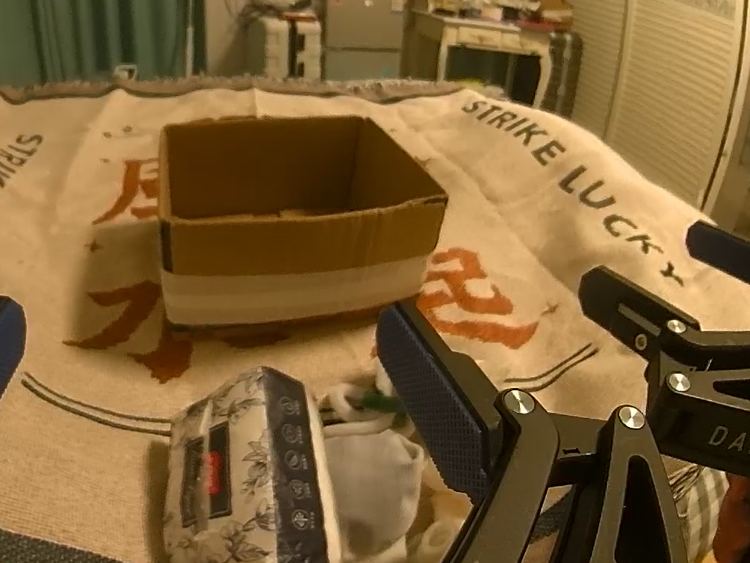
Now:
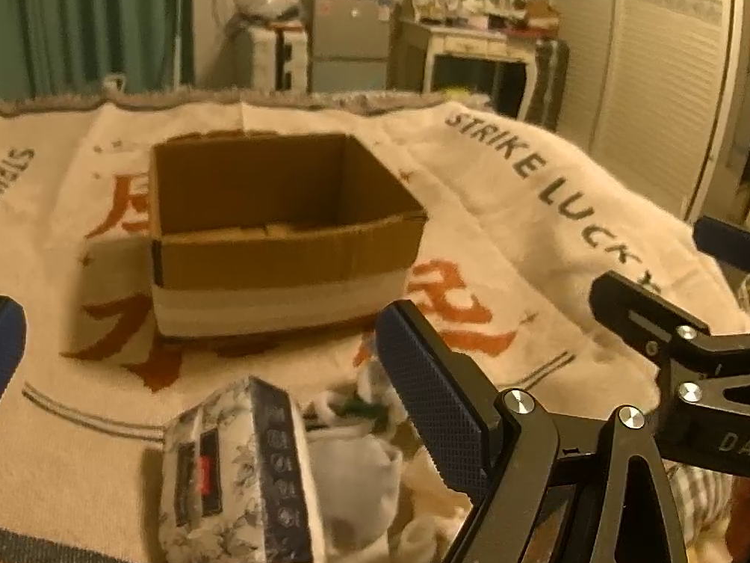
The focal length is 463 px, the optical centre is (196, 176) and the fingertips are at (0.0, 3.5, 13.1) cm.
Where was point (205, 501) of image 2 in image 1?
[213, 501]
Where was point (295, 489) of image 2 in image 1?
[310, 489]
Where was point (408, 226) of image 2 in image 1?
[428, 210]
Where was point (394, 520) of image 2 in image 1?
[413, 522]
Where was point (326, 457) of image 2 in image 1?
[343, 454]
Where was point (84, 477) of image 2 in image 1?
[84, 472]
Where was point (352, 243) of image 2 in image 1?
[369, 228]
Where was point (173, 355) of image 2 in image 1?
[182, 344]
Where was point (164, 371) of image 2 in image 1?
[173, 361]
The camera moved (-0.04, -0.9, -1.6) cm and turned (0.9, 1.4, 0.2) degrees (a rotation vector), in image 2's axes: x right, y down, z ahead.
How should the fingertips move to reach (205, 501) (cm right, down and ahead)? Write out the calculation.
Match in image 1: (213, 501)
Lens distortion: too large to triangulate
Estimated depth ≈ 18.5 cm
Right of the camera ≈ 0.5 cm
Down from the camera ≈ 15.8 cm
From the fingertips = (right, down, depth) − fingertips = (0.5, 15.8, 18.5) − (0.0, 3.5, 13.1) = (0.5, 12.3, 5.4) cm
Between the fingers? no
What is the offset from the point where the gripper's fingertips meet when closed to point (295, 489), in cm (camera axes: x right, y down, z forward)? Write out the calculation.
Match in image 1: (310, 489)
Lens distortion: too large to triangulate
Estimated depth ≈ 18.0 cm
Right of the camera ≈ 4.7 cm
Down from the camera ≈ 14.9 cm
From the fingertips = (right, down, depth) − fingertips = (4.7, 14.9, 18.0) − (0.0, 3.5, 13.1) = (4.7, 11.4, 4.9) cm
Between the fingers? no
